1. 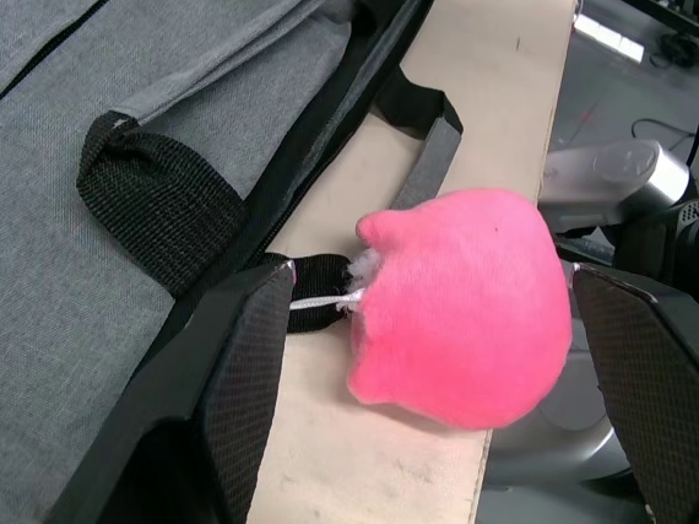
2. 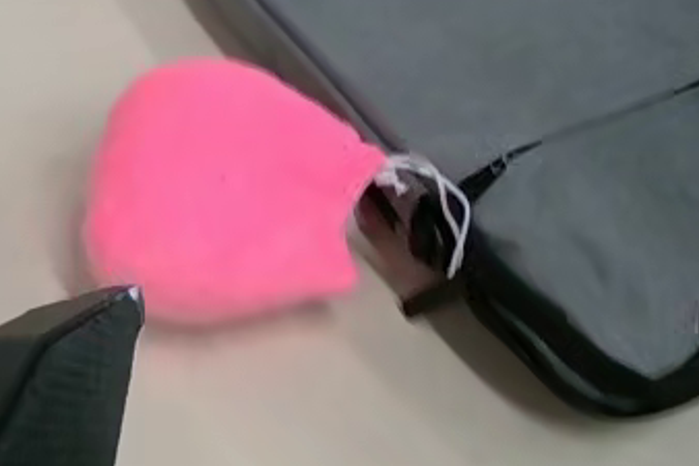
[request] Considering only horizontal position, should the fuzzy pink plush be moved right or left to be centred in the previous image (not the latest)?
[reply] Left
